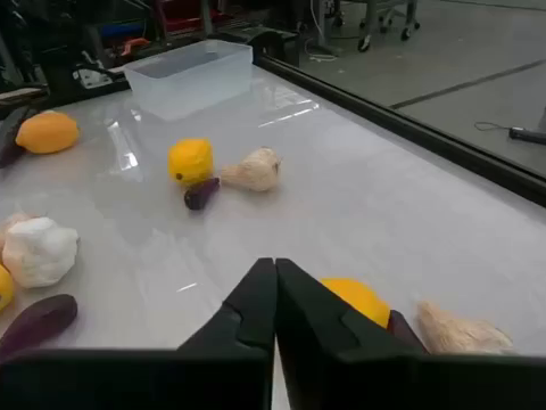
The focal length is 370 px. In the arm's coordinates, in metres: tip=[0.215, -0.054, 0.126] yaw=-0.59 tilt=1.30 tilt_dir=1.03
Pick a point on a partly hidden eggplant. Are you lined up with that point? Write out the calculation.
Partly hidden eggplant: pixel (47, 317)
Where the gripper would land if it went straight down: below the image
Offset right in the image ≈ -0.167 m
Offset up in the image ≈ 0.083 m
Image right, in the arm's axes = (cos(yaw), sin(yaw)) = (cos(-0.59), sin(-0.59)) = (0.831, -0.556)
Image up, in the arm's axes = (-sin(yaw), cos(yaw)) = (0.556, 0.831)
Move = offset right * image right + offset up * image up = -0.167 * (0.831, -0.556) + 0.083 * (0.556, 0.831) = (-0.093, 0.162) m
Goal = tip + move = (0.215, -0.054) + (-0.093, 0.162) = (0.122, 0.108) m
Distance to move = sqrt((-0.093)^2 + 0.162^2) = 0.187 m
Lined up (within 0.02 m)? 0.187 >= 0.02, so no
